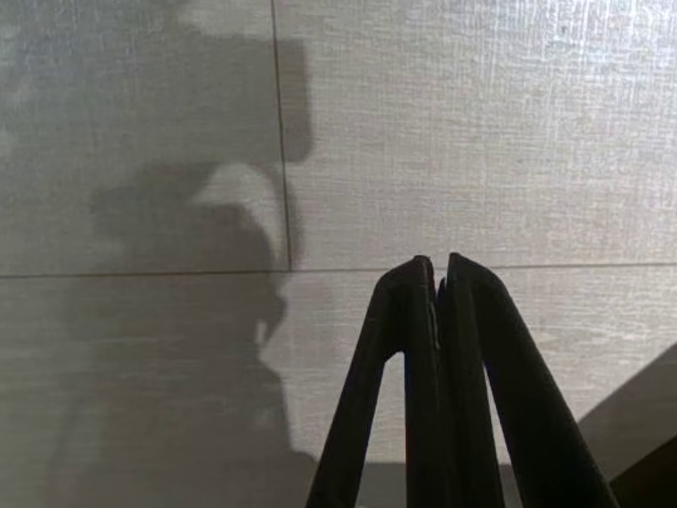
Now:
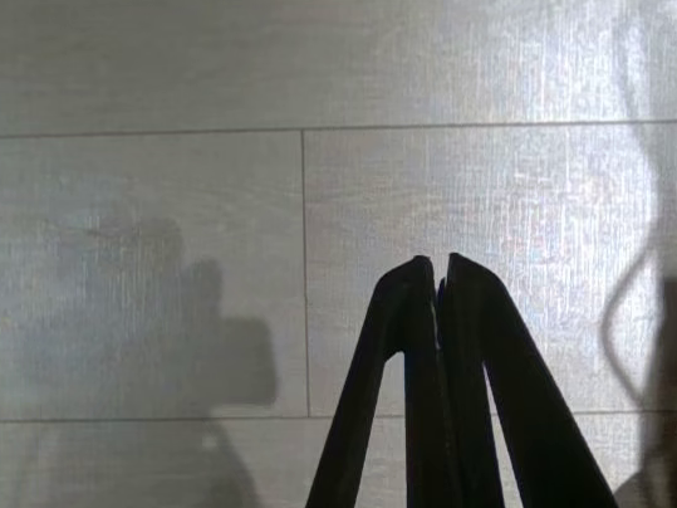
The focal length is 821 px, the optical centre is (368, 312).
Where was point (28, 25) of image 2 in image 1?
out of view
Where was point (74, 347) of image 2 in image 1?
out of view
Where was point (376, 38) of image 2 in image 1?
out of view
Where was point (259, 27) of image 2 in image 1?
out of view
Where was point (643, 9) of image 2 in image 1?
out of view
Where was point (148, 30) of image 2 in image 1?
out of view
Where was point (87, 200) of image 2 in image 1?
out of view
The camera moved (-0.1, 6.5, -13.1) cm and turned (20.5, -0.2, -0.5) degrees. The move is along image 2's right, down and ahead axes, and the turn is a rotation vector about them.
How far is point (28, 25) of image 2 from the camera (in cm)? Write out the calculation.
In image 1: out of view, so can't triangulate
Depth by eye ≈ 55.3 cm
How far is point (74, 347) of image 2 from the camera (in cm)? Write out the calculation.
In image 1: out of view, so can't triangulate
Depth by eye ≈ 56.5 cm
